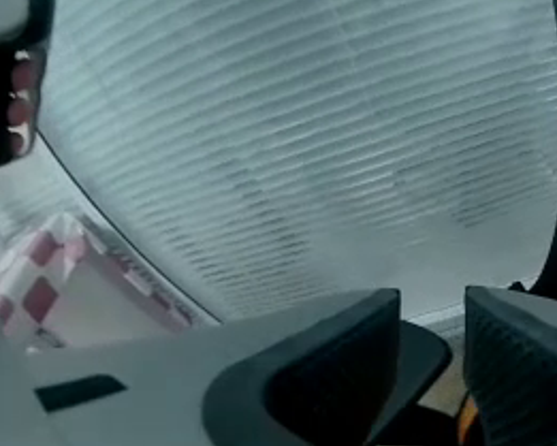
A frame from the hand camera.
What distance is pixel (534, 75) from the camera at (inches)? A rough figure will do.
The camera is 13 in from pixel (534, 75).
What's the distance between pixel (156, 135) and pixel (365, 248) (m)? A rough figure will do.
About 0.40 m.
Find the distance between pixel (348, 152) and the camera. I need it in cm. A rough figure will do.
48 cm, roughly.
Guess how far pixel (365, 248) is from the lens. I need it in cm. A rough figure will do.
It's roughly 62 cm from the lens.
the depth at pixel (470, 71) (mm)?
The depth is 345 mm.
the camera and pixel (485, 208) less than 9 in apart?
no
